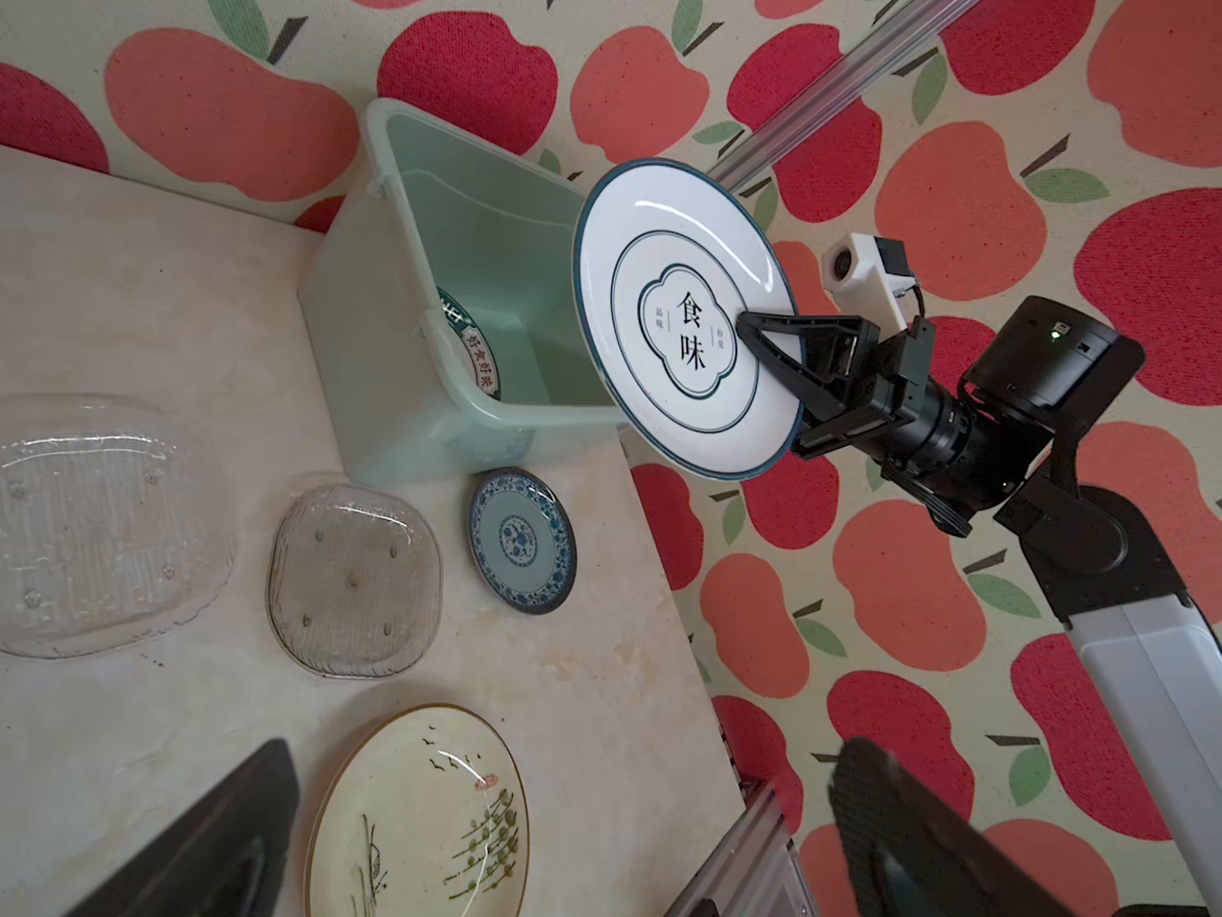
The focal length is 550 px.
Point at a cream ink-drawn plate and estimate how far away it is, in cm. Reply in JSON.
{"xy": [417, 872], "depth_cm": 40.5}
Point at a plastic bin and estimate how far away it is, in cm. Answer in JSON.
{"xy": [456, 218], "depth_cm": 54.8}
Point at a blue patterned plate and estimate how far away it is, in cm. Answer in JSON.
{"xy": [522, 534], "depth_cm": 60.8}
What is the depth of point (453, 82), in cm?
51.1
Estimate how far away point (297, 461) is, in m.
0.460
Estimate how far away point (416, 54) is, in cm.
47.5
